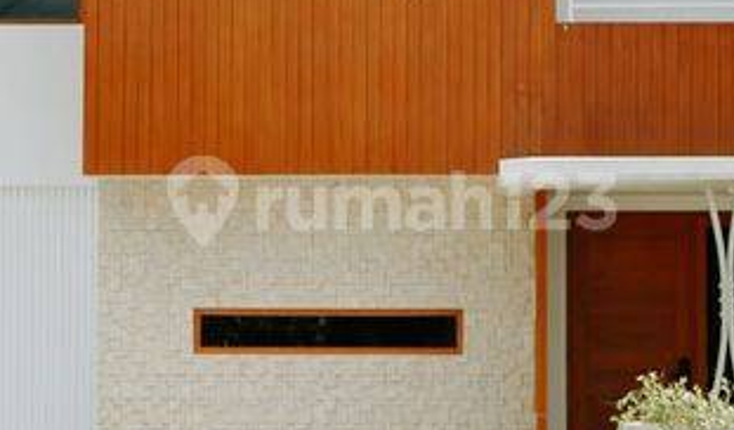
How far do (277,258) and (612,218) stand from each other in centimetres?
266

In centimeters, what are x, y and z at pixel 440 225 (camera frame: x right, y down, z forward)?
(53, 8, 1437)

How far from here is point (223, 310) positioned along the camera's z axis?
14473mm

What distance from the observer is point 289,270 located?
1445 centimetres

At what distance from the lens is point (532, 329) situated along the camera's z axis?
14352mm

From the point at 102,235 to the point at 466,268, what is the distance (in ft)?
8.84

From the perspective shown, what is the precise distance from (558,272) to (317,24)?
2.87m

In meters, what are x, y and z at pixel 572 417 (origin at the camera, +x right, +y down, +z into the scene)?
(1.58, 1.56, 15.22)

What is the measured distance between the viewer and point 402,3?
13.9 m

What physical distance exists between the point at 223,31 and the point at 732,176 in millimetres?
3735

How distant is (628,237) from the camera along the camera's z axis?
1524 cm

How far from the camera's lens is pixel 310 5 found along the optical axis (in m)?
13.9

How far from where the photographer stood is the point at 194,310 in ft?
47.5

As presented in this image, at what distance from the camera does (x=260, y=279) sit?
14.5 meters

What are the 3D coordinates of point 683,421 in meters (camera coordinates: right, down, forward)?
(1.86, 1.22, 11.62)

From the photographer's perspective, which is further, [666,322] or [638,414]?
[666,322]

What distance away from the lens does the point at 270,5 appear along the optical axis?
13.9m

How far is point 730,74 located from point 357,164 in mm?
2665

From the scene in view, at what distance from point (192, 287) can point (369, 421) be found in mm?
1627
